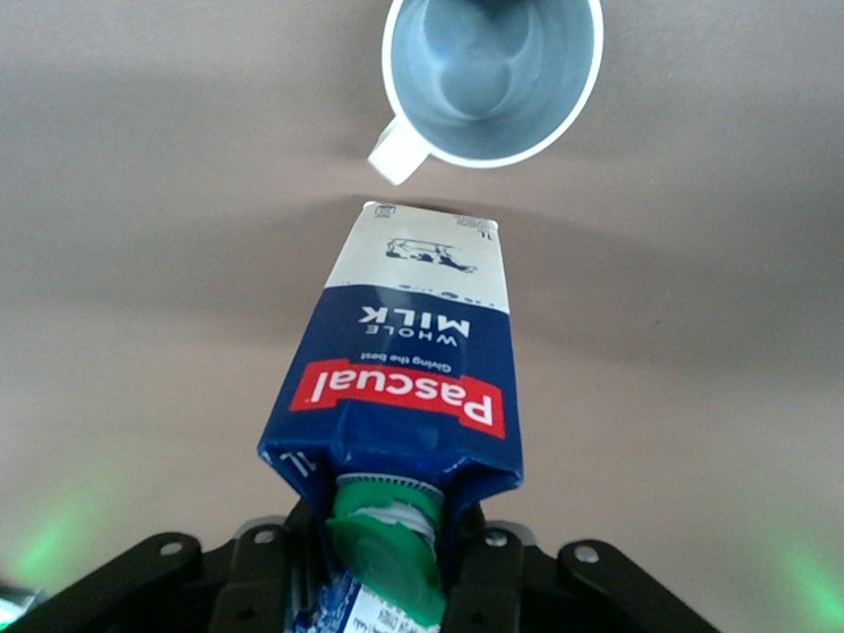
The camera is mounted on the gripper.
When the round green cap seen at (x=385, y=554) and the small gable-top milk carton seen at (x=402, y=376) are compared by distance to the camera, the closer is the round green cap.
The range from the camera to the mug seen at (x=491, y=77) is 27.6 centimetres.
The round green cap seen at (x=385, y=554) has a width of 2.4 centimetres.
